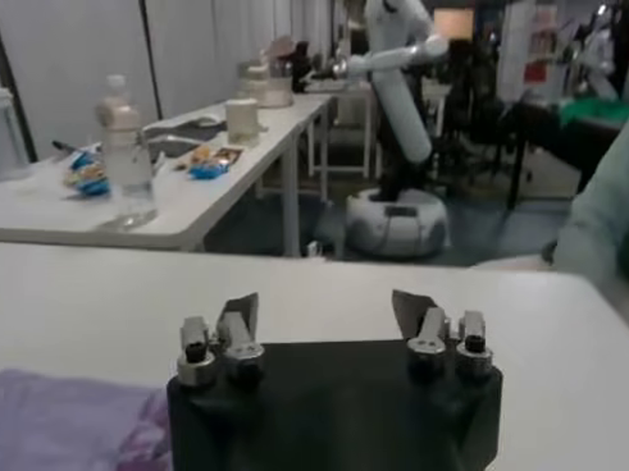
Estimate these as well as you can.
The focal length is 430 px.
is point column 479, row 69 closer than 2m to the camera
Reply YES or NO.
NO
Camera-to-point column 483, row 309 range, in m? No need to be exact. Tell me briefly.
That's 0.5m.
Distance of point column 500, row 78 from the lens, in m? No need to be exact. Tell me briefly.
The camera is 4.5m from point column 500, row 78.
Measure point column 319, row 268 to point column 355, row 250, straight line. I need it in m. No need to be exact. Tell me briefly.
It's about 1.8m.
